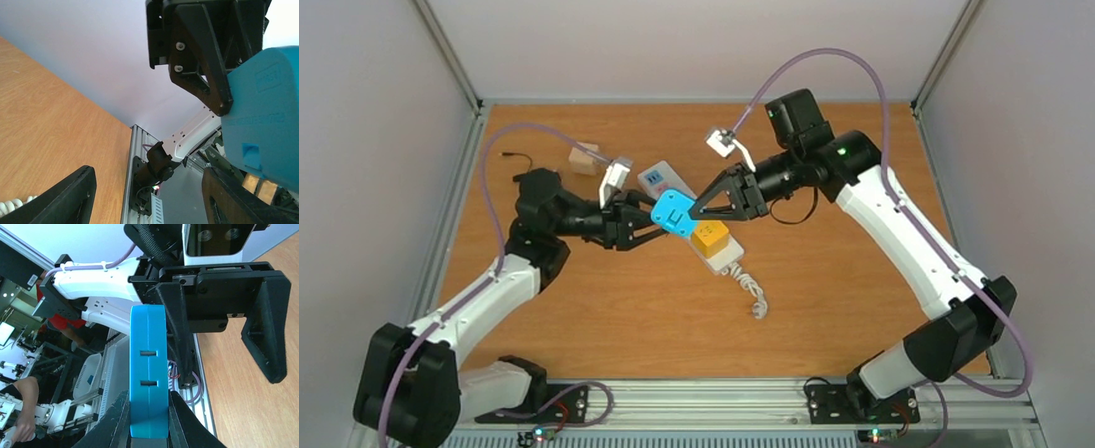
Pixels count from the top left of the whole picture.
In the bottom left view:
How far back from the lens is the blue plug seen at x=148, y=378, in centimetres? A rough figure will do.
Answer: Its depth is about 8 cm.
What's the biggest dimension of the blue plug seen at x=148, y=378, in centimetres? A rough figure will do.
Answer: 6 cm end to end.
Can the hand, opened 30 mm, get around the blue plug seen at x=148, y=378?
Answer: yes
